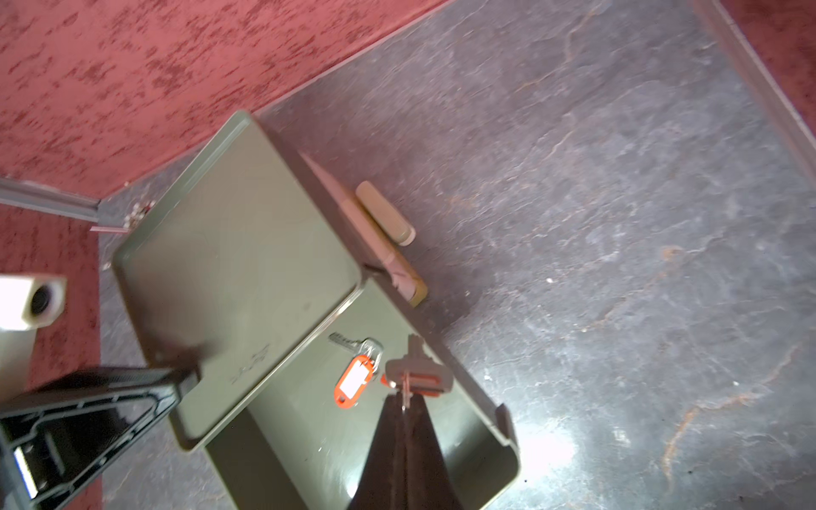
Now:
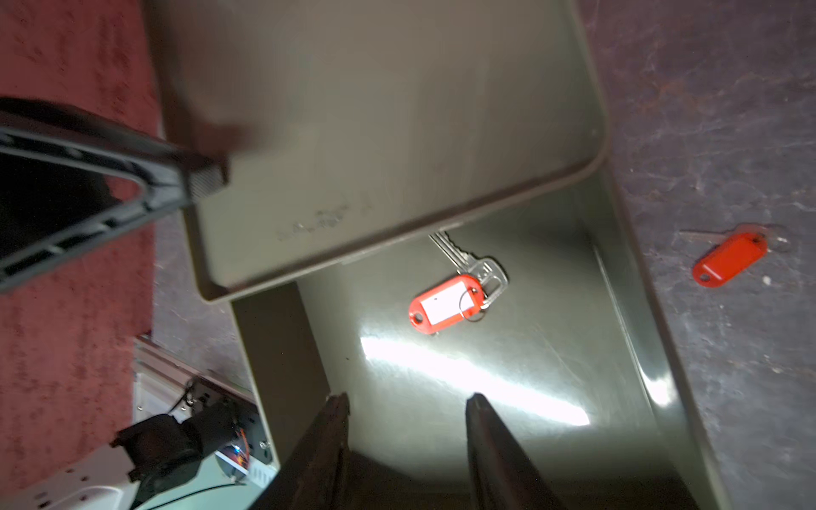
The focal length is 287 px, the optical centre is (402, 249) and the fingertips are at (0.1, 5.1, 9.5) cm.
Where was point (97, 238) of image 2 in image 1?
[124, 446]
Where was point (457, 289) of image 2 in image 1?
[356, 366]
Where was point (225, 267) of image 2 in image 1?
[196, 424]
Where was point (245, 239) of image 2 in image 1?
[209, 395]
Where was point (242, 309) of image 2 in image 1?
[215, 449]
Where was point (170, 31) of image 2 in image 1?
[141, 295]
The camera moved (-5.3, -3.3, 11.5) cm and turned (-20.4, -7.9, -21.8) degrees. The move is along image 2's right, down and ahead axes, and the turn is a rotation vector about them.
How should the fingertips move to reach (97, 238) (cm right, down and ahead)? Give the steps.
In image 1: (124, 446)
Lens distortion: small
Without the rotation = (124, 446) rotated by (20.4, 7.9, 21.8) degrees = (188, 228)
Parallax in x = 188 - 97 = 91 px
Pixels from centre = 188 - 402 = -214 px
Depth = (focal length * move right - pixels from centre * move ahead) / parallax = (287 * (-5.3) - (-214) * 11.5) / 91 = (-1521.1 - (-2461)) / 91 = 939.9 / 91 = 10.3 cm
Right of the camera = (x - centre x) * depth / focal length = (97 - 402) * 10.3 / 287 = -10.9 cm
Down from the camera = (y - centre y) * depth / focal length = (238 - 249) * 10.3 / 287 = -0.4 cm
From the fingertips = (right, down, depth) - fingertips = (-10.9, -0.4, 10.3) - (0.1, 5.1, 9.5) = (-11.0, -5.5, 0.8) cm
Between the fingers? no
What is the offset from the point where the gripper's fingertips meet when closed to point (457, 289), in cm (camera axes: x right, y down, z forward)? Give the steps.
In image 1: (356, 366)
Lens distortion: small
Without the rotation = (356, 366) rotated by (20.4, 7.9, 21.8) degrees = (379, 243)
Parallax in x = 379 - 457 = -78 px
Pixels from centre = 379 - 402 = -23 px
Depth = (focal length * move right - pixels from centre * move ahead) / parallax = (287 * (-5.3) - (-23) * 11.5) / (-78) = (-1521.1 - (-264.5)) / (-78) = -1256.6 / (-78) = 16.1 cm
Right of the camera: about 3.1 cm
Down from the camera: about 2.1 cm
From the fingertips = (right, down, depth) - fingertips = (3.1, 2.1, 16.1) - (0.1, 5.1, 9.5) = (3.0, -3.0, 6.6) cm
Between the fingers? no
